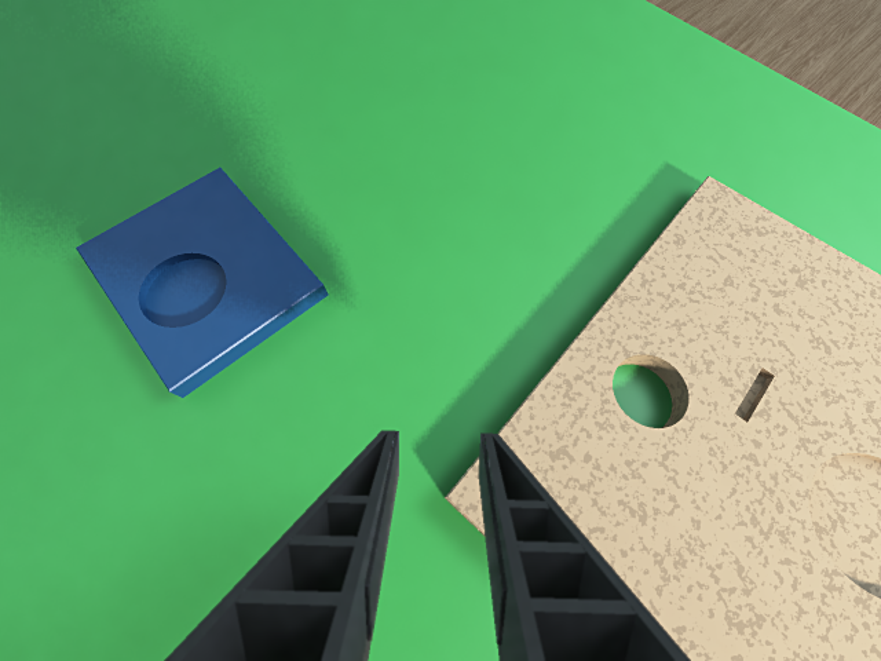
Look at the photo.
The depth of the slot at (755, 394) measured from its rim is 4 millimetres.
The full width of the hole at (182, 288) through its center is 30 millimetres.
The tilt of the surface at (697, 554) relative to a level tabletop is 0 deg.
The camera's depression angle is 67 deg.
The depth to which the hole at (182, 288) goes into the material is 4 millimetres.
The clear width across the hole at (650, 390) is 24 millimetres.
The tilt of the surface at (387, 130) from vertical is 90 deg.
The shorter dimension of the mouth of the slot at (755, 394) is 4 millimetres.
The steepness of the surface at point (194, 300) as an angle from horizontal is 0 deg.
